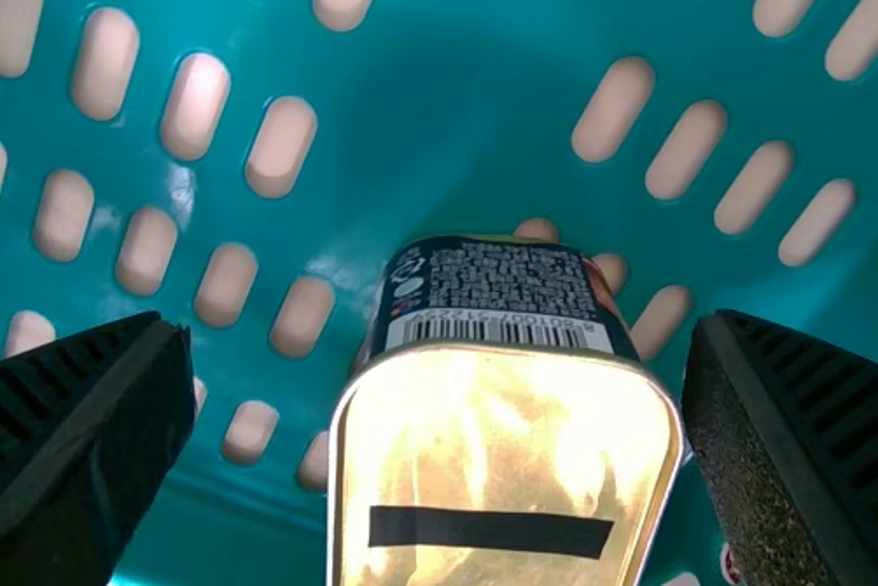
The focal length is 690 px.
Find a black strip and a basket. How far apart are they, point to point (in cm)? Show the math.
Black strip: at (394, 525), depth ≈ 11.7 cm
Basket: at (219, 81), depth ≈ 13.2 cm
Gap in the image plane ≈ 8.8 cm
Depth gap = 13.2 − 11.7 = 1.5 cm
Straight-line distance = √(gap in the image plane² + depth gap²) = √(8.8² + 1.5²) = 8.9 cm
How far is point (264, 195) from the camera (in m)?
0.142
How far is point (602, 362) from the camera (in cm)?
10.3
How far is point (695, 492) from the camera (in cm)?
17.0
